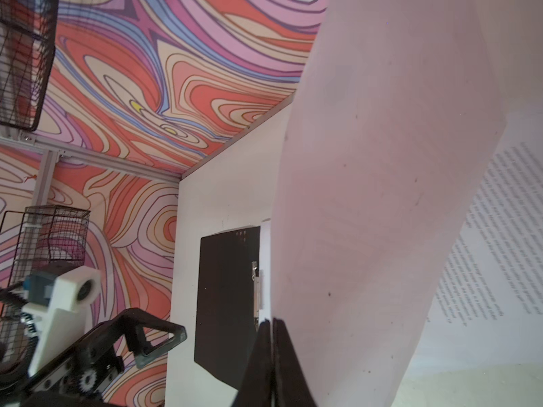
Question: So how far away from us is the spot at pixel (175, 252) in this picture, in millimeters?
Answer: 805 millimeters

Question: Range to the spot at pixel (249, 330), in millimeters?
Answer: 470 millimeters

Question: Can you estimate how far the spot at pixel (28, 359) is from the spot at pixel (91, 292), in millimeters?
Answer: 77 millimeters

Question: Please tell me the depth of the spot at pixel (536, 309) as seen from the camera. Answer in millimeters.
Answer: 210 millimeters

